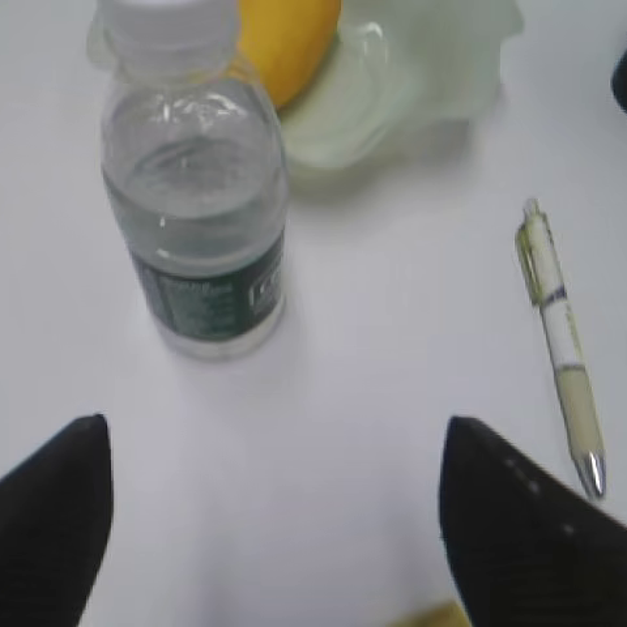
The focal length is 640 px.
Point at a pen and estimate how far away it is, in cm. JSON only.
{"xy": [534, 241], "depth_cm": 30.1}
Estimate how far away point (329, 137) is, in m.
0.344
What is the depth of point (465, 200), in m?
0.324
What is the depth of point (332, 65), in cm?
37.5
